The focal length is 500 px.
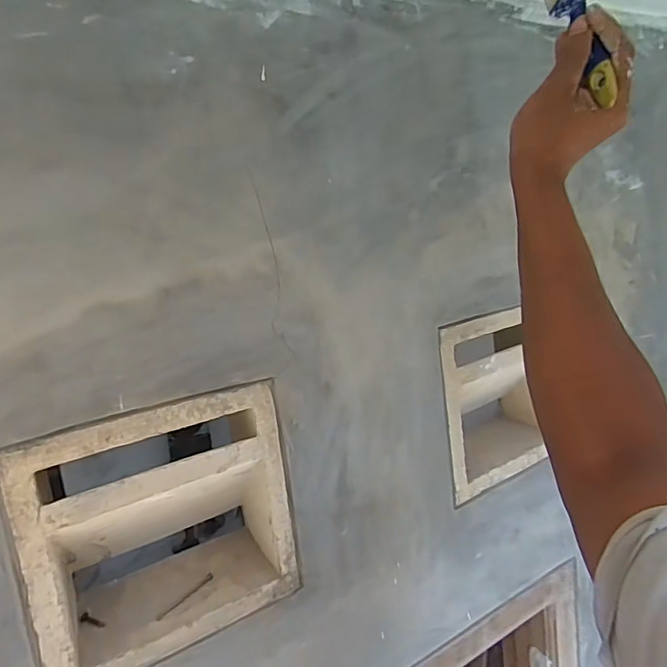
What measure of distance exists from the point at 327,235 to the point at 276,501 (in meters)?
0.238

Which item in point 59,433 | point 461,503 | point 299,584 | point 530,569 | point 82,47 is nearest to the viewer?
point 82,47

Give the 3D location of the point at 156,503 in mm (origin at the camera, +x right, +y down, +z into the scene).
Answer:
(-137, 131, 414)

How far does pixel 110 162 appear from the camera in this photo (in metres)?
0.356

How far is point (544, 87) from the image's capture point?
383 millimetres

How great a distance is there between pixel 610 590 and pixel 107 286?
0.370 m

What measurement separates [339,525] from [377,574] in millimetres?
79

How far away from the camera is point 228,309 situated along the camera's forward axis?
16.17 inches

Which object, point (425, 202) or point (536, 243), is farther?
point (425, 202)

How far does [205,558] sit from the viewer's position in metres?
0.519

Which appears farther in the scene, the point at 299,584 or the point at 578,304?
the point at 299,584

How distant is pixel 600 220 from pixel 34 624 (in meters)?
0.703

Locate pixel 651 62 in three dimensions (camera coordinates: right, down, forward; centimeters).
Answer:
(43.8, -37.3, 64.3)

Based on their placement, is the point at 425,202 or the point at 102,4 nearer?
the point at 102,4

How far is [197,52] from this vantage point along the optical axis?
36.8 cm

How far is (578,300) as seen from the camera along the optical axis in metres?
0.379

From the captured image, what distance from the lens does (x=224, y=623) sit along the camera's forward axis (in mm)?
447

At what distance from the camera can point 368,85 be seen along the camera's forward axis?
0.432 meters

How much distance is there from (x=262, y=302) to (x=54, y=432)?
0.572 ft

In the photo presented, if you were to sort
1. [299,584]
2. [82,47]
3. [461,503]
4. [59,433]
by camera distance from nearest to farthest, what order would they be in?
[82,47]
[59,433]
[299,584]
[461,503]

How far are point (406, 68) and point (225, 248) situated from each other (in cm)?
24.2

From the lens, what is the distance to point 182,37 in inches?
14.26

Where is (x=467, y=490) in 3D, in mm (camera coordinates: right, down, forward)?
(153, 173, 571)
